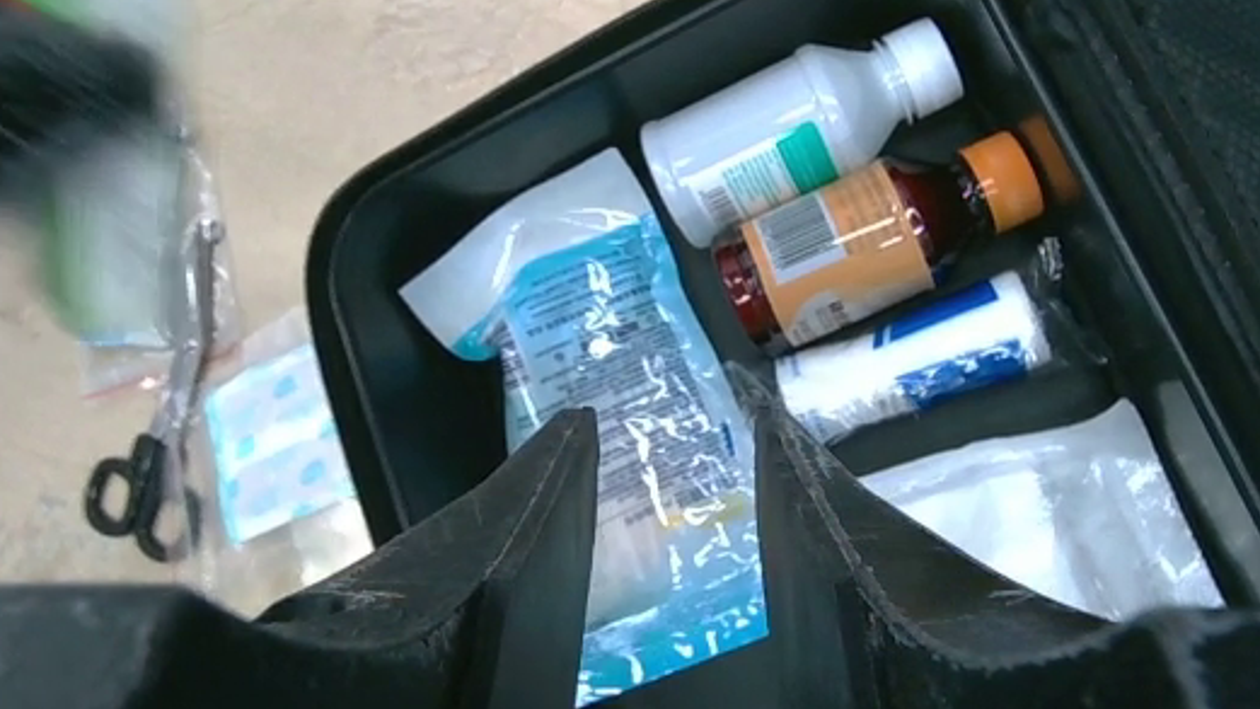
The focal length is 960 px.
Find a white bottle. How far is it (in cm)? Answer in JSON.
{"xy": [808, 119], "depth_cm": 29.2}
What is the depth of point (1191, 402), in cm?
22.8
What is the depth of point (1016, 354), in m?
0.28
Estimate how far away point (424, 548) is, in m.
0.09
